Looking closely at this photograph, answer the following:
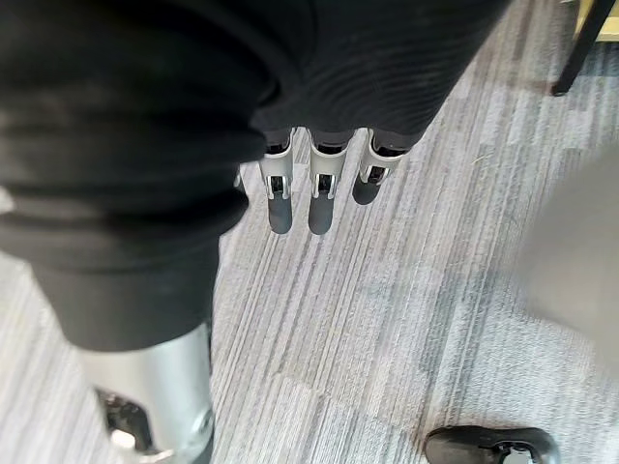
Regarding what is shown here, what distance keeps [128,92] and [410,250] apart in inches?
21.67

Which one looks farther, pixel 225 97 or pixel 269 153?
pixel 269 153

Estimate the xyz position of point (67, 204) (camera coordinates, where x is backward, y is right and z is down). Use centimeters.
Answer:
(-4.0, -3.2, -0.5)

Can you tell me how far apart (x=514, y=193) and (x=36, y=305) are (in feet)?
4.447

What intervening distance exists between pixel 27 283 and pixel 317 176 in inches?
51.65

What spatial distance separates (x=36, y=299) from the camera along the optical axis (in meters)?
0.967

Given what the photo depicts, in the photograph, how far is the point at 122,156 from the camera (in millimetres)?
40

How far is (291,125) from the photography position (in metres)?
0.074

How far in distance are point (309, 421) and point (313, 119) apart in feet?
1.953

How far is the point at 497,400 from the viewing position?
44.9cm

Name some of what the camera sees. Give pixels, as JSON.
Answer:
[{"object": "rack", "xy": [592, 14]}]

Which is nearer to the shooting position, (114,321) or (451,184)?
(114,321)

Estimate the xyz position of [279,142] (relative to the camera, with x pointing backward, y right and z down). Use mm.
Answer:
(-100, -8, -34)

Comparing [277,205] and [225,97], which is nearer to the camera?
[225,97]

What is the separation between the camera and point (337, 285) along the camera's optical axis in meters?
0.577

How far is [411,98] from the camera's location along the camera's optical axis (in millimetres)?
68

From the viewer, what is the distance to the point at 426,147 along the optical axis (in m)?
0.570

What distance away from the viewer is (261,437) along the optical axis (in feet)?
1.868
